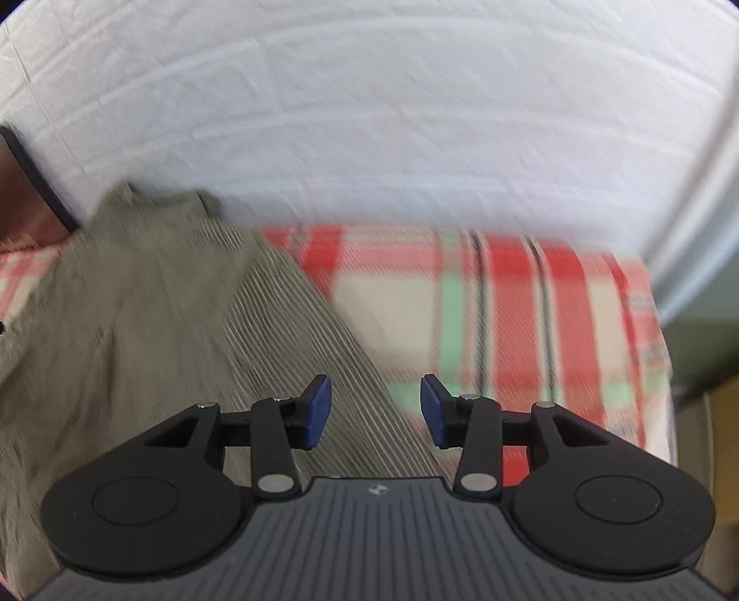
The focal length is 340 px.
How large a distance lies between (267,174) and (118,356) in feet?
0.706

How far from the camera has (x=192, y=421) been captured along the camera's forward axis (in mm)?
77

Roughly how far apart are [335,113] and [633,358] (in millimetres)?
292

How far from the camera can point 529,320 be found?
21.5cm

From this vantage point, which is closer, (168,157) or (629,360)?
(629,360)

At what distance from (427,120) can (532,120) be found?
0.075m

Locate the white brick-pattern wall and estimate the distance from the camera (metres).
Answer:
(370, 116), 0.226 metres

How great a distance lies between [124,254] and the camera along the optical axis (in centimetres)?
29.4

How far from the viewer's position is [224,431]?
3.17 inches

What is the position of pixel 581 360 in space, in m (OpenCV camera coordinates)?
(0.146, 0.034, 0.201)

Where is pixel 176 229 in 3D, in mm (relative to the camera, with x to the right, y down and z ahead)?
(-176, -75, 284)

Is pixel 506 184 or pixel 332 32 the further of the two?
pixel 506 184

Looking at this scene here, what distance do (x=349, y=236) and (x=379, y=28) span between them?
155mm

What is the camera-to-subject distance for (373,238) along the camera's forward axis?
0.260m

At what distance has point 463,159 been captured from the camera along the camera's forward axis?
237 mm

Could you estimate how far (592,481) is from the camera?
0.047 metres

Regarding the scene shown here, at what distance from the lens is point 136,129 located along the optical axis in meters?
0.262
